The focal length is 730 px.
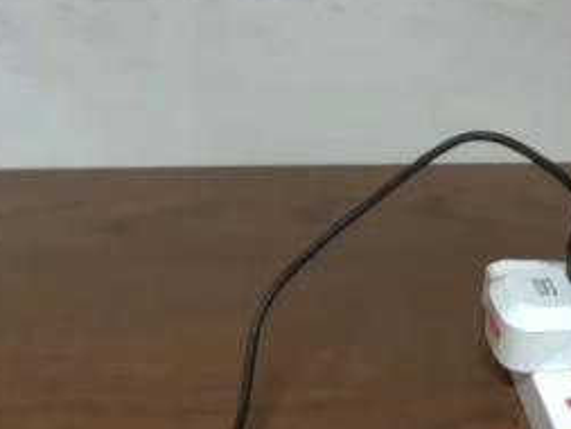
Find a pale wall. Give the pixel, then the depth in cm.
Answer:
(339, 12), 57.5 cm

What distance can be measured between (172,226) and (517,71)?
0.301 m

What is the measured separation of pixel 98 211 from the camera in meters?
0.560

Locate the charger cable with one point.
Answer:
(251,353)

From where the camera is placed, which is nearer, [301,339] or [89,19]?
[301,339]

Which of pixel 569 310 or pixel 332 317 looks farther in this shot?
pixel 332 317

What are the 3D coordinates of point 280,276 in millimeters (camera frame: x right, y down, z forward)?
(-2, 38, 449)

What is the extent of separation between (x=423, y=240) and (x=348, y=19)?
189 millimetres

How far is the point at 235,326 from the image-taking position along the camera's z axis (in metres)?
0.421

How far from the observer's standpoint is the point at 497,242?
0.493 m

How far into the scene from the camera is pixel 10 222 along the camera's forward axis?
54.9 cm

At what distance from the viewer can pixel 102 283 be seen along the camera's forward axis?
469 mm

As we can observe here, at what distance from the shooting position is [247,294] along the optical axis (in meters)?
0.451

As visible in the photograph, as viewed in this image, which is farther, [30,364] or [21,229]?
[21,229]

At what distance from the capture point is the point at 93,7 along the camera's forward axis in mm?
578

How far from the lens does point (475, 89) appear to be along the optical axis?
1.957 feet

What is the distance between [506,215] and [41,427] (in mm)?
346

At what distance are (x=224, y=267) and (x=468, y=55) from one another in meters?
0.267

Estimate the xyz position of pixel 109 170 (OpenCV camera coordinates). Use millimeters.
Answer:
(-142, -35, 629)
